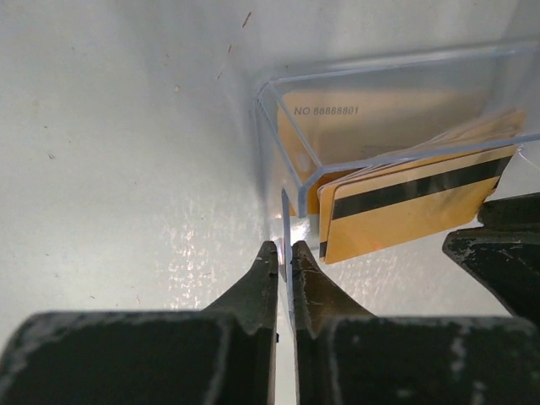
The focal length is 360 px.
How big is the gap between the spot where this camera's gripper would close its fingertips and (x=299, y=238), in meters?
0.023

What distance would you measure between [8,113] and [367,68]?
0.120 metres

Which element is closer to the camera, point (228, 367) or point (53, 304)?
point (228, 367)

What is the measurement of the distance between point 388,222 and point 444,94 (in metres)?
0.059

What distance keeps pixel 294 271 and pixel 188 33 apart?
8.0 cm

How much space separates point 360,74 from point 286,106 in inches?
1.20

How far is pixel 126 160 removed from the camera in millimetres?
134

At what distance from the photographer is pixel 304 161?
144 mm

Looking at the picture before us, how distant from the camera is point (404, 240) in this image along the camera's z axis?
6.78 inches

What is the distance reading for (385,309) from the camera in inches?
9.18

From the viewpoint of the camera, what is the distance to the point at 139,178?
14.0cm

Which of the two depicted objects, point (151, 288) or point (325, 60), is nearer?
point (325, 60)

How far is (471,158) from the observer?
0.152 m

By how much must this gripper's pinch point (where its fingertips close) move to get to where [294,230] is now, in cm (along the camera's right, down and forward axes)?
(0.4, -0.6, 2.0)

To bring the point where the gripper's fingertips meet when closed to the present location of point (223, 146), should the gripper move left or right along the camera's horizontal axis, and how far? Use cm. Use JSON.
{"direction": "left", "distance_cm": 2.5}

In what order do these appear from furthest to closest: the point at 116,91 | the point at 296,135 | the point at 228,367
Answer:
the point at 296,135
the point at 116,91
the point at 228,367

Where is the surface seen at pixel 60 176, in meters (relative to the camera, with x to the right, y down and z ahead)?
(-0.074, -0.009, 0.132)

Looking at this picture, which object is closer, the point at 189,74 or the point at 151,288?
the point at 189,74

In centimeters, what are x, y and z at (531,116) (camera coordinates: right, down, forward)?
(12.4, -4.1, 16.3)

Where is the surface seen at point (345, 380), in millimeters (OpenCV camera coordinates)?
(7, 15, 31)

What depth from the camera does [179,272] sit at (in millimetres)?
173

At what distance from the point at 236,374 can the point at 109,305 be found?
153 mm

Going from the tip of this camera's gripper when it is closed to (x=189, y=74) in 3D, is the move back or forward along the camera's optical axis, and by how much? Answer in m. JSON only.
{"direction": "back", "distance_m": 0.028}

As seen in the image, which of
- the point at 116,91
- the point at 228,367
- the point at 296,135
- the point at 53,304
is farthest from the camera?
the point at 53,304

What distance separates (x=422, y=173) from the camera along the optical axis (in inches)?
5.79

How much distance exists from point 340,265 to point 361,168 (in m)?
0.073

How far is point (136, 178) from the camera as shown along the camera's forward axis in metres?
0.139
